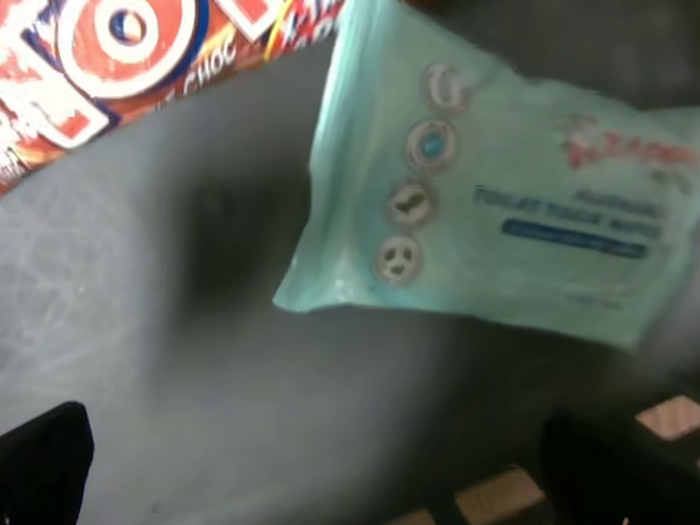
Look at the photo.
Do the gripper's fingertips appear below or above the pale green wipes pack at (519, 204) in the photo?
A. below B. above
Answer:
A
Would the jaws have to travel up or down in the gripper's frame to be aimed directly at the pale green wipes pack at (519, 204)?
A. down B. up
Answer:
B
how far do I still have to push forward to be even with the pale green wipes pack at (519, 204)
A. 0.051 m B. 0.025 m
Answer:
A
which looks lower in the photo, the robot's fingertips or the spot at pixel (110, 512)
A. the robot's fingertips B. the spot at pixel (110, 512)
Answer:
B
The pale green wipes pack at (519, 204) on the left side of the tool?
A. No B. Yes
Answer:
A
